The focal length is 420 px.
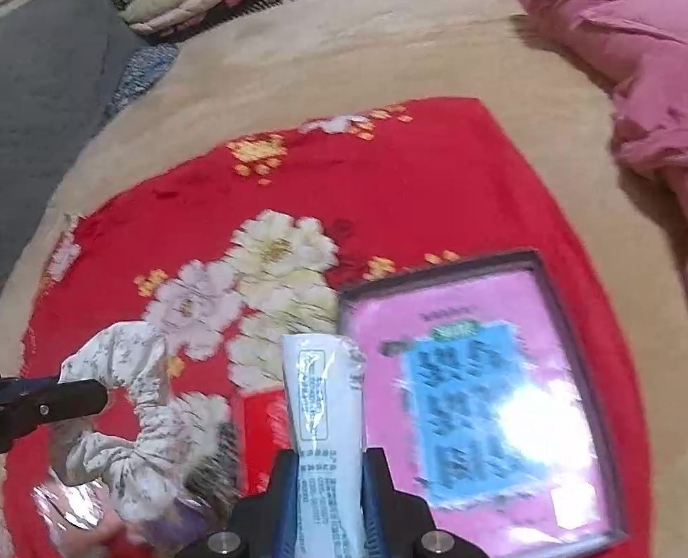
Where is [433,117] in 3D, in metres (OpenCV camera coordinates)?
(0.145, -0.269, 0.646)

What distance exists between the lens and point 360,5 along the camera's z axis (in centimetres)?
123.3

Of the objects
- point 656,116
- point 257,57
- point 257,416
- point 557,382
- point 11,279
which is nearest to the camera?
point 257,416

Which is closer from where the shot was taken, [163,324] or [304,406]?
[304,406]

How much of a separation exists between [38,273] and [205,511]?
72.3 centimetres

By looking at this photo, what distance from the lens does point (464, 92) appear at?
71.8cm

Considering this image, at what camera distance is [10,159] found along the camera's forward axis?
85.1cm

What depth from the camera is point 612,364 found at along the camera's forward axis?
1.124 feet

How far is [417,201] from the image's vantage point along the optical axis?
54.8 centimetres

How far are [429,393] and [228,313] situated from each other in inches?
10.66

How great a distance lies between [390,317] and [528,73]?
0.64 m

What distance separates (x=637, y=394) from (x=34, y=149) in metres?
1.41

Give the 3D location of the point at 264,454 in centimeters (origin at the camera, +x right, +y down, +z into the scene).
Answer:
(-6.2, 13.5, 30.1)

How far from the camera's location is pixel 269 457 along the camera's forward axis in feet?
0.98

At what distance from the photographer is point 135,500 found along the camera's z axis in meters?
0.18

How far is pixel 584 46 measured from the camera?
2.186 ft

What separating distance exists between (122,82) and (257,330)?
1.39 meters

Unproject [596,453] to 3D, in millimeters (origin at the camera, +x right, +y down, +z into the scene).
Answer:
(228, 144, 301)

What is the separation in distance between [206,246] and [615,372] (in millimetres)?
552

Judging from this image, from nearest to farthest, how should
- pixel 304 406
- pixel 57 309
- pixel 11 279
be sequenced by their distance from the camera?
pixel 304 406 → pixel 57 309 → pixel 11 279

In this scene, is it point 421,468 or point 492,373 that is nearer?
point 421,468

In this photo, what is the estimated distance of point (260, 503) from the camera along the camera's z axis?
0.288 feet

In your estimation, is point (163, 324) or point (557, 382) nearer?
point (557, 382)
